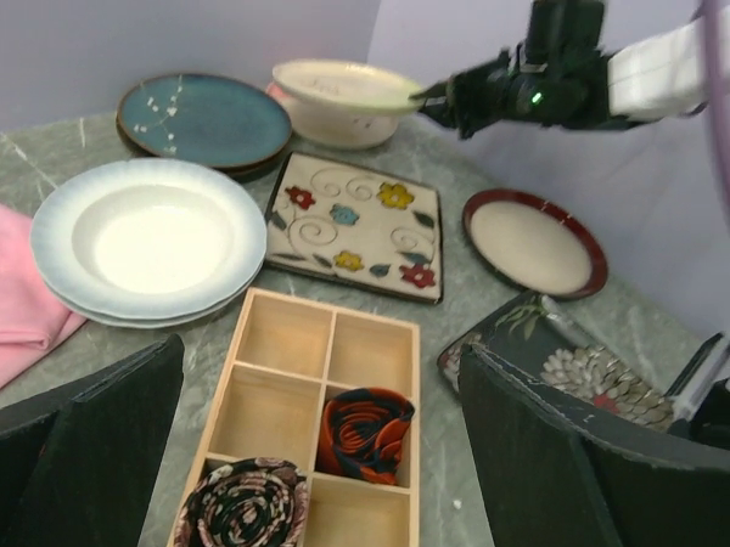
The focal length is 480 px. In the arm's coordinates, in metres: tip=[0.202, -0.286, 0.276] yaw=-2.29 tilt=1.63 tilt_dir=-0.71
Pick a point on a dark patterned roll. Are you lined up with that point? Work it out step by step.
Dark patterned roll: at (241, 522)
Going straight down, the gripper lands at: (249, 543)
Offset right in the image: about -0.007 m
Offset up in the image: about 0.015 m
Image right, in the arm's axes = (cos(yaw), sin(yaw)) = (cos(-2.29), sin(-2.29)) = (-0.659, -0.752)
Image up, in the arm's axes = (-sin(yaw), cos(yaw)) = (0.752, -0.659)
Move = offset right * image right + offset up * image up = -0.007 * (-0.659, -0.752) + 0.015 * (0.752, -0.659) = (0.016, -0.005) m
New position = tip + move = (0.202, -0.286) + (0.016, -0.005) = (0.218, -0.291) m
Distance to move = sqrt(0.016^2 + (-0.005)^2) = 0.017 m
Lined up (within 0.02 m)? 0.017 < 0.02, so yes
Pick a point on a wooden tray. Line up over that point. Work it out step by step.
Wooden tray: at (301, 351)
Going straight down, the gripper lands at: (249, 543)
Offset right in the image: about 0.028 m
Offset up in the image: about 0.179 m
Image right, in the arm's axes = (cos(yaw), sin(yaw)) = (cos(-2.29), sin(-2.29)) = (-0.659, -0.752)
Image up, in the arm's axes = (-sin(yaw), cos(yaw)) = (0.752, -0.659)
Move = offset right * image right + offset up * image up = 0.028 * (-0.659, -0.752) + 0.179 * (0.752, -0.659) = (0.116, -0.139) m
New position = tip + move = (0.202, -0.286) + (0.116, -0.139) = (0.318, -0.425) m
Distance to move = sqrt(0.116^2 + (-0.139)^2) = 0.181 m
Already lined up (within 0.02 m)? 0.181 >= 0.02, so no
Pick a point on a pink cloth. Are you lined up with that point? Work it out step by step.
Pink cloth: at (9, 321)
Going straight down, the gripper lands at: (249, 543)
Offset right in the image: about -0.217 m
Offset up in the image: about 0.155 m
Image right, in the arm's axes = (cos(yaw), sin(yaw)) = (cos(-2.29), sin(-2.29)) = (-0.659, -0.752)
Image up, in the arm's axes = (-sin(yaw), cos(yaw)) = (0.752, -0.659)
Move = offset right * image right + offset up * image up = -0.217 * (-0.659, -0.752) + 0.155 * (0.752, -0.659) = (0.260, 0.061) m
New position = tip + move = (0.202, -0.286) + (0.260, 0.061) = (0.462, -0.225) m
Distance to move = sqrt(0.260^2 + 0.061^2) = 0.267 m
Lined up (within 0.02 m)? 0.267 >= 0.02, so no
